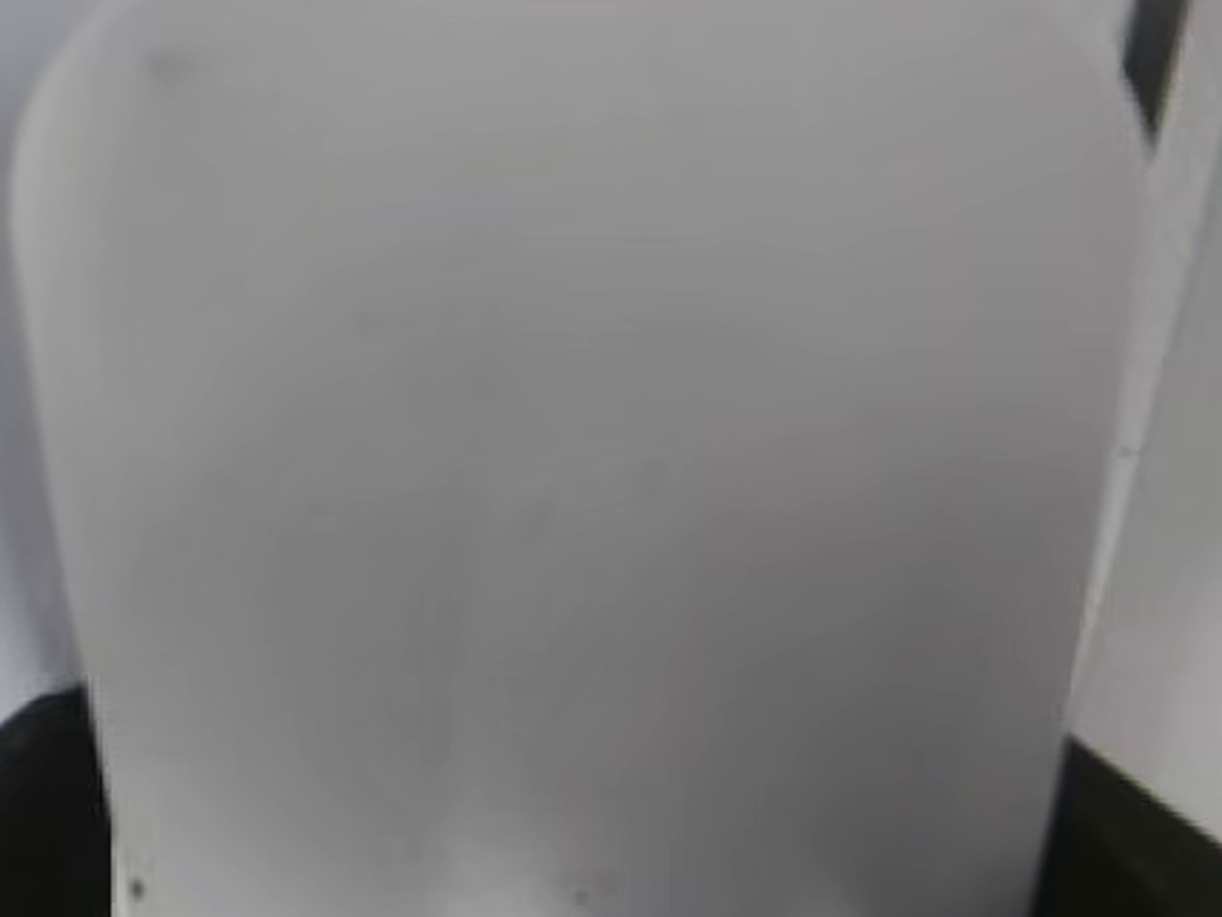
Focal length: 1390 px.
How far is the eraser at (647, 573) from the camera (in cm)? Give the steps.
Real span ~ 6.8 cm
Edges: (66, 573), (1086, 573)
Span in pixels = 1086 - 66 = 1020 px
Distance from the camera = focal length * real span / span in pixels = 1390 * 6.8 / 1020 = 9.3 cm
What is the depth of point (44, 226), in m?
0.084
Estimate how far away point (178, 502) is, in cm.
8.9
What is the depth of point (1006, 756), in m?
0.097
